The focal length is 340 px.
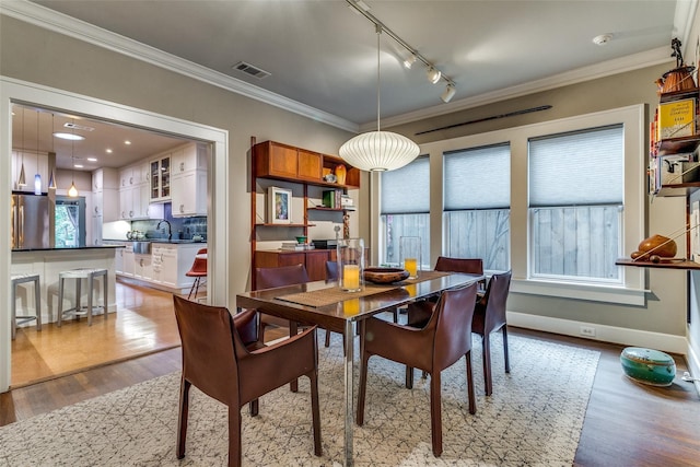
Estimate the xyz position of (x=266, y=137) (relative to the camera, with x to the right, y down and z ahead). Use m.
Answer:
(-0.99, -1.14, 4.07)

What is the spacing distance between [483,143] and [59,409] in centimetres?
454

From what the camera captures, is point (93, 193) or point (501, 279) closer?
point (501, 279)

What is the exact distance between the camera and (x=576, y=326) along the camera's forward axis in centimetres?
358

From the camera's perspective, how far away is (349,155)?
2945 mm

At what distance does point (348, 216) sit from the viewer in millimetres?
5227

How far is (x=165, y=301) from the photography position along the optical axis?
5.42 meters

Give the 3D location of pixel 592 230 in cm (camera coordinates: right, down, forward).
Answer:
(252, -3, 356)

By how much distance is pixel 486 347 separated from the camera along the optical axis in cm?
227

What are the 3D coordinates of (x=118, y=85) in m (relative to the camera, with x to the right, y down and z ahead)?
(-1.94, -1.24, 2.87)

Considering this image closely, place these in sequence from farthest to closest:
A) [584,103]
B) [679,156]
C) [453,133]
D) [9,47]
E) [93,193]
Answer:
[93,193]
[453,133]
[584,103]
[9,47]
[679,156]

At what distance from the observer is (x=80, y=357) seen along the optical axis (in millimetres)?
3035

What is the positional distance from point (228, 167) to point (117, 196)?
6.37 m

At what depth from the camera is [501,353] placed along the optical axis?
3.10m

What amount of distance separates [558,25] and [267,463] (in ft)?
11.8

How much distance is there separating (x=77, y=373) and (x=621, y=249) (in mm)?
4958

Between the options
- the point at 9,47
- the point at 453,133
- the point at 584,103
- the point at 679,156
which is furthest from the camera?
the point at 453,133

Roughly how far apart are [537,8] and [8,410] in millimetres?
4468

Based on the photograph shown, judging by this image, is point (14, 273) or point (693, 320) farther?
point (14, 273)

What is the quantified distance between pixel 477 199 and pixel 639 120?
1.68 meters

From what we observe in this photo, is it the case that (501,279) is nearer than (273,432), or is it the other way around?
(273,432)

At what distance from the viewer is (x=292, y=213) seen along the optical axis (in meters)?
4.41

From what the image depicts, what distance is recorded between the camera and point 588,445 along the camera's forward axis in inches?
71.0
